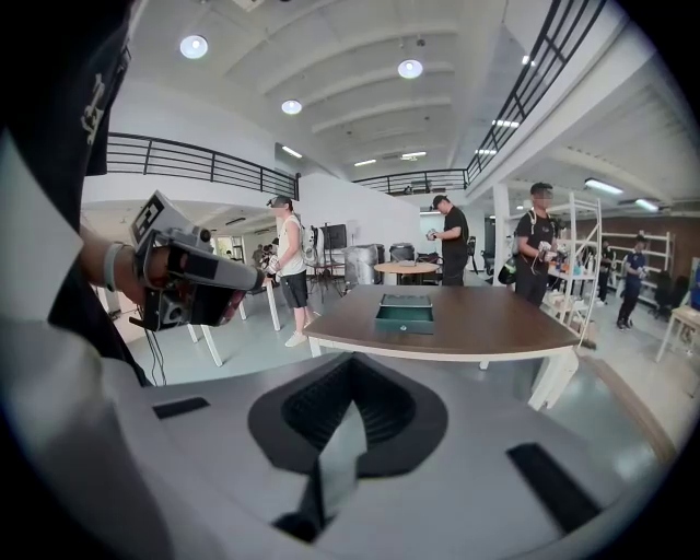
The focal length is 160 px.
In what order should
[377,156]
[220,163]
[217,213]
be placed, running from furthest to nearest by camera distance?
[377,156] → [217,213] → [220,163]

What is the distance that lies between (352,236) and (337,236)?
45.7cm

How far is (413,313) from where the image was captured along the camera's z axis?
0.717m

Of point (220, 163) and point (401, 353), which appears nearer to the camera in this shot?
point (401, 353)

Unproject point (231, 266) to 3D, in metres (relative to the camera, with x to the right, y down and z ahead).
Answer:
(-0.124, -0.009, 0.147)

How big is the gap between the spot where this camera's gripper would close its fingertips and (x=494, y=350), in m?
0.627

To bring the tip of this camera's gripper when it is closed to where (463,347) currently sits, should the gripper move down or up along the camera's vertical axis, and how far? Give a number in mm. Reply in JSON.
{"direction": "down", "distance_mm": 195}

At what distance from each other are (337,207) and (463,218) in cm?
386.4

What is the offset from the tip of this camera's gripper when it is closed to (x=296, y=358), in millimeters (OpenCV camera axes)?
(-583, 822, 1484)

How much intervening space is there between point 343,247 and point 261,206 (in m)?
2.638

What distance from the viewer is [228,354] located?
1560 mm

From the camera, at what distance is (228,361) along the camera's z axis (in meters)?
1.444

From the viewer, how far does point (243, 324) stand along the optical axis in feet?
7.748

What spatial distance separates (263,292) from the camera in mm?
4257

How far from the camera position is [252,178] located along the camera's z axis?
3.803 metres

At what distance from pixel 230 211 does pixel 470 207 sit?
7726 millimetres

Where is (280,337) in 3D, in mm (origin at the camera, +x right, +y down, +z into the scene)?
(-954, 818, 2005)

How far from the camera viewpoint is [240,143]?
3169mm

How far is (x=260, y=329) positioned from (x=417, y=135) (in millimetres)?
8092

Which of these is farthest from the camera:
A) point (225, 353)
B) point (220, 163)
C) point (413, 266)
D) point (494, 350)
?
point (220, 163)

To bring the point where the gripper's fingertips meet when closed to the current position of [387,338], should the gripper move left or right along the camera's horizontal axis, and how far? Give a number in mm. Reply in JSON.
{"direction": "right", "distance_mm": 141}

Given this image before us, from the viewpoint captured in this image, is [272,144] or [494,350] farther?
[272,144]

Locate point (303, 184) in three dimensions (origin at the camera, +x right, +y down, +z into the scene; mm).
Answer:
(-1740, -3226, 5277)

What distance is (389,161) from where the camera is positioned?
722.8 cm

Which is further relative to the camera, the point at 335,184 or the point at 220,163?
the point at 335,184

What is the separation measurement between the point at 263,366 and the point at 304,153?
710.8 centimetres

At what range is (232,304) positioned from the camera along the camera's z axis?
17.6cm
